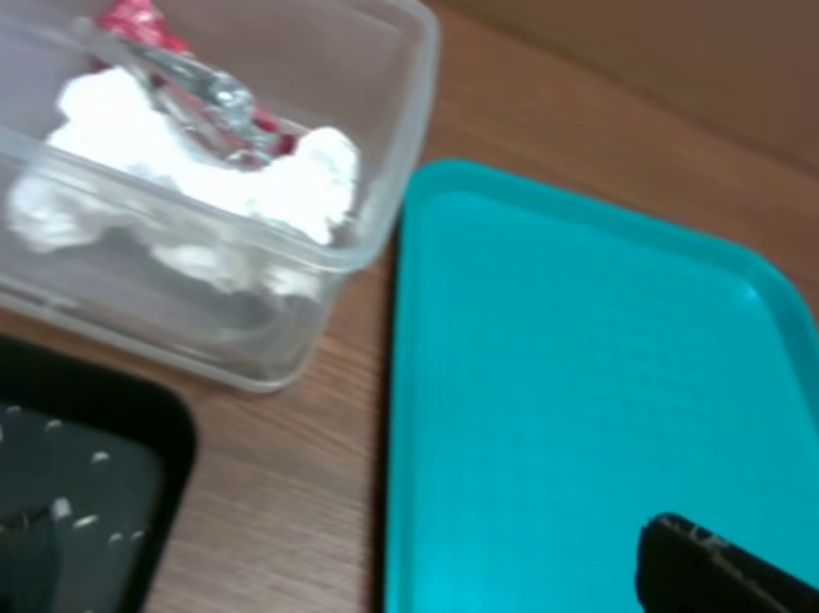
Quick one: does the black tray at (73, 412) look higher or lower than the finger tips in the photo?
higher
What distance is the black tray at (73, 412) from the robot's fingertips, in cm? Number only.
18.6
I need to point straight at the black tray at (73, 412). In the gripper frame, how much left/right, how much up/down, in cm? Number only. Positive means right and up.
-11.2, -6.8
